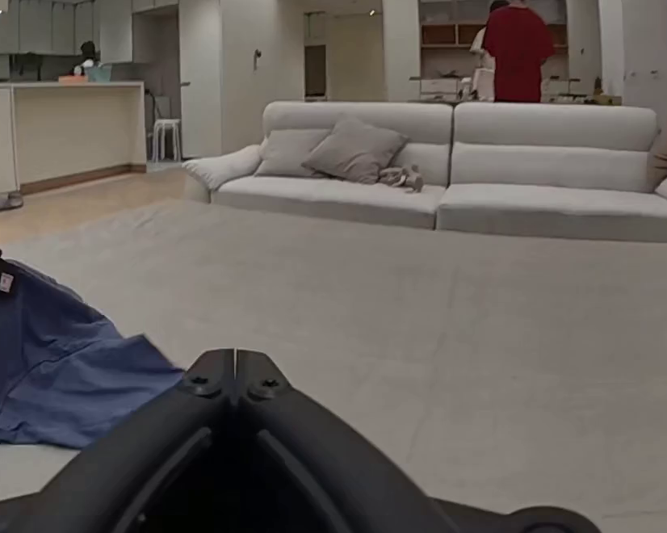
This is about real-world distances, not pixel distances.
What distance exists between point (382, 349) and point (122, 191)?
11.852 ft

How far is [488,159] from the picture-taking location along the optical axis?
2288 mm

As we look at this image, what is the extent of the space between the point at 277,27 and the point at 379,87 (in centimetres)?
195.2

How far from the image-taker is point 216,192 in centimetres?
228.3

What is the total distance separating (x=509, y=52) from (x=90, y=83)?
11.583 ft

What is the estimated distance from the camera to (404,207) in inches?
78.26

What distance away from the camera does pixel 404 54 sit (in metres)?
5.41

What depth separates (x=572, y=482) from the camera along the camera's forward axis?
36.6cm

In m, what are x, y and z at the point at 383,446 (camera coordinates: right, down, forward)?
(0.053, 0.175, 0.432)

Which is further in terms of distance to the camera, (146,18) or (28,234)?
(146,18)

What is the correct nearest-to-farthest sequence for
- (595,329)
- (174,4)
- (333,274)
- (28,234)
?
(595,329) < (333,274) < (28,234) < (174,4)

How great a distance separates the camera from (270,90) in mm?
5778

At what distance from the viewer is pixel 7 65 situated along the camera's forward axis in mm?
4442

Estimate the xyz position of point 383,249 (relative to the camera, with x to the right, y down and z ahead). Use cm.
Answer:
(10.6, -3.3, 97.0)

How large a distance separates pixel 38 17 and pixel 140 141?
2.87m

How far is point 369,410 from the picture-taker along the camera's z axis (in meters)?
0.48

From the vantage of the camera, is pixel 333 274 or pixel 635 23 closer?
pixel 333 274

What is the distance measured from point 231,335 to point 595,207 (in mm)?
1670

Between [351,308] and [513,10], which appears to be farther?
[513,10]

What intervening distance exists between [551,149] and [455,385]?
2.06m

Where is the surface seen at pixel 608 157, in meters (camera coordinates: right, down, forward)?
(1.431, -0.459, 2.079)

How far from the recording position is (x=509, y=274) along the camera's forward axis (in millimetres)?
835

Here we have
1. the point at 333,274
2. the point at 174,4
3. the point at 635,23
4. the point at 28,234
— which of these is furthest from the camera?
the point at 174,4
